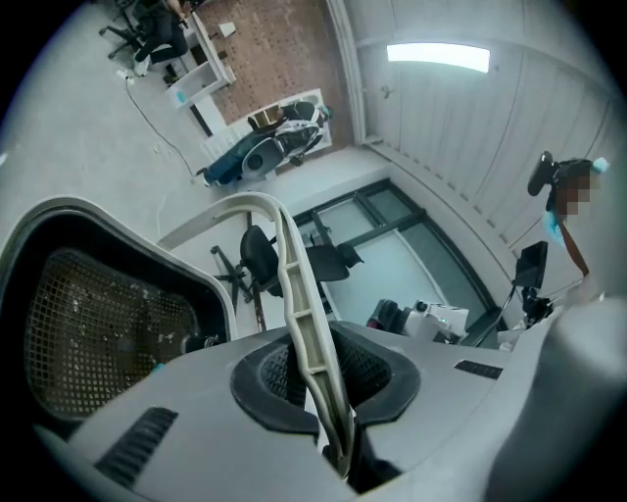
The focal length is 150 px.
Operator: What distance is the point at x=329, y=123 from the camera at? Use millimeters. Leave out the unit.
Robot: 2190
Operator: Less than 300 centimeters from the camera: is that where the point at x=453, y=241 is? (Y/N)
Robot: Y
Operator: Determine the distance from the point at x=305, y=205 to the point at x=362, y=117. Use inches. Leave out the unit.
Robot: 71
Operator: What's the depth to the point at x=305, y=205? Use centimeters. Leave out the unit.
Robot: 224
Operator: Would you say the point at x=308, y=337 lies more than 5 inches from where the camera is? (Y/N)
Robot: N
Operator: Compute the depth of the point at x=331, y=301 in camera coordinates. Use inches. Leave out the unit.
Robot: 63
